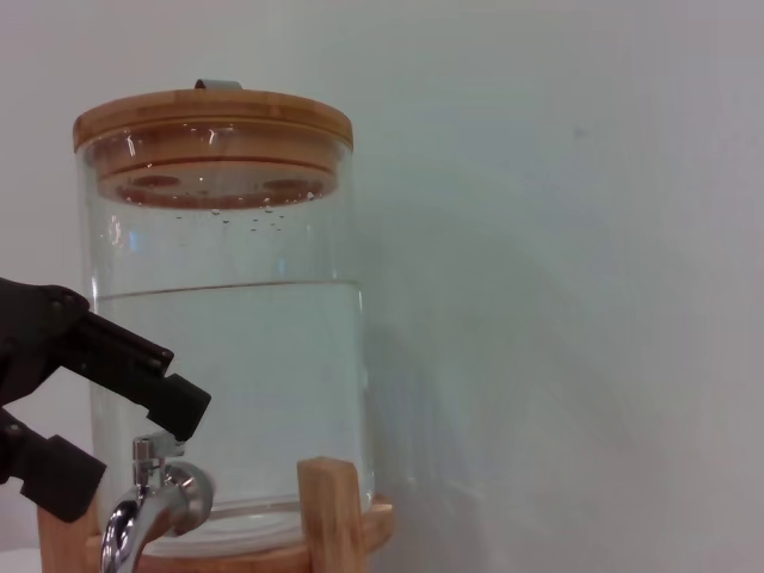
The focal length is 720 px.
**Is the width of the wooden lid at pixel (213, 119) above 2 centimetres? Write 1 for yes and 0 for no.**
1

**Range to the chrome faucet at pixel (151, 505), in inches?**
12.4 inches.

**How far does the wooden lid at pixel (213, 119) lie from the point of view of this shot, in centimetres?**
34.9 centimetres.

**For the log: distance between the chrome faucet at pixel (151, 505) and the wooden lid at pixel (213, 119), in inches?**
7.1 inches.

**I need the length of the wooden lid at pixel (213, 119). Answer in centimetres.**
14.5 centimetres.

